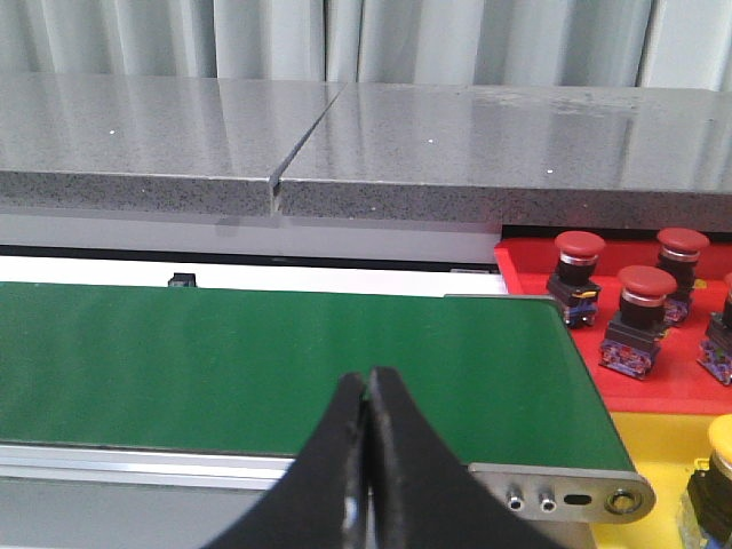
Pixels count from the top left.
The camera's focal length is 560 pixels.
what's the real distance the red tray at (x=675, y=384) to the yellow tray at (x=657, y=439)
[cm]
8 cm
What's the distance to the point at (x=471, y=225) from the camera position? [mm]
549 mm
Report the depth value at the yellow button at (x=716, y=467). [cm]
27 cm
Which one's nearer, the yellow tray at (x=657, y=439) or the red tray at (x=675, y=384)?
the yellow tray
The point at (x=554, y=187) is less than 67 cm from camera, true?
yep
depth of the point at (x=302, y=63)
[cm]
109 cm
